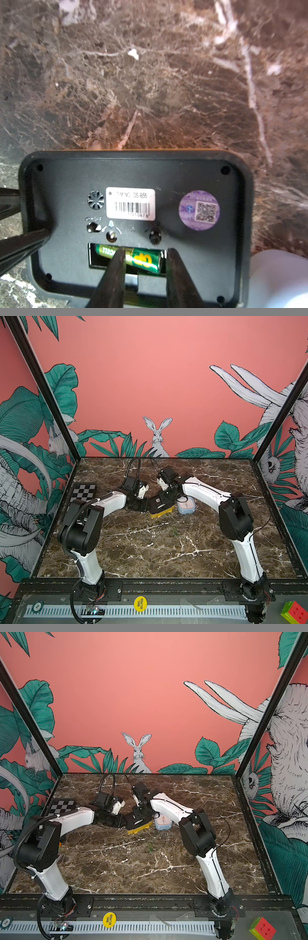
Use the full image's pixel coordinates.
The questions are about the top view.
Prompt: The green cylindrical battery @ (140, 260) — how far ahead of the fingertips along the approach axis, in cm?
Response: Roughly 1.0 cm ahead of the tips.

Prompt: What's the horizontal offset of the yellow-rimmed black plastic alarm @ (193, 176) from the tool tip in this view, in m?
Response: For the yellow-rimmed black plastic alarm @ (193, 176): 0.028 m to the right.

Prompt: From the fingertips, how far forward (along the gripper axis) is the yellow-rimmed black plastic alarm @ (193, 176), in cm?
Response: Approx. 2.4 cm.

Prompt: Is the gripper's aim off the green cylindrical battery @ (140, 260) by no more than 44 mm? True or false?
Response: true

